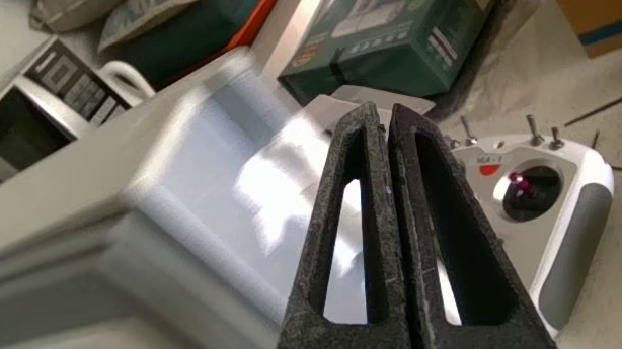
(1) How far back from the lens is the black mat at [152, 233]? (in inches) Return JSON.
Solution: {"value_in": null}
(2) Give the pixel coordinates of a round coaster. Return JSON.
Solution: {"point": null}
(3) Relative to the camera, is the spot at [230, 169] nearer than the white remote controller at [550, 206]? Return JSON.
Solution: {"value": true}
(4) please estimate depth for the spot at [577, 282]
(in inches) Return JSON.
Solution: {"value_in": 18.4}
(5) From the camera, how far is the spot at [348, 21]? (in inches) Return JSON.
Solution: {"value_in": 36.2}
